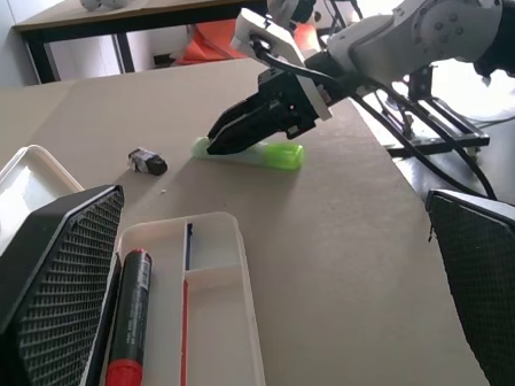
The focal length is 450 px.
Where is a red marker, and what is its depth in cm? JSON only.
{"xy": [124, 375], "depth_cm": 23.2}
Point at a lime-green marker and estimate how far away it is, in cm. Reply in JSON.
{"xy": [270, 155], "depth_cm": 43.6}
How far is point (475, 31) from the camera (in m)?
0.36
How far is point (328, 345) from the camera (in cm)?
24.5
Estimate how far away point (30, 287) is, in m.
0.06
